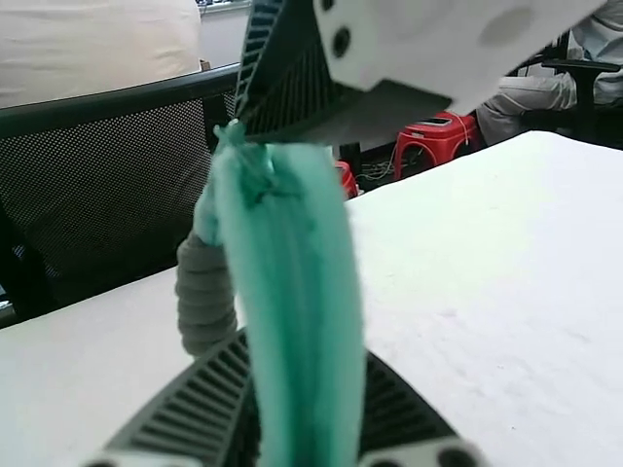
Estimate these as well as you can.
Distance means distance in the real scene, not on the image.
Q: Calculate the distance from point [212, 444] to point [87, 421].
A: It's about 11.8 inches.
Q: Calculate the distance from point [161, 437] to point [172, 321].
A: It's about 13.1 inches.
Q: Calculate the distance from point [282, 416] to point [85, 439].
A: It's about 11.4 inches.
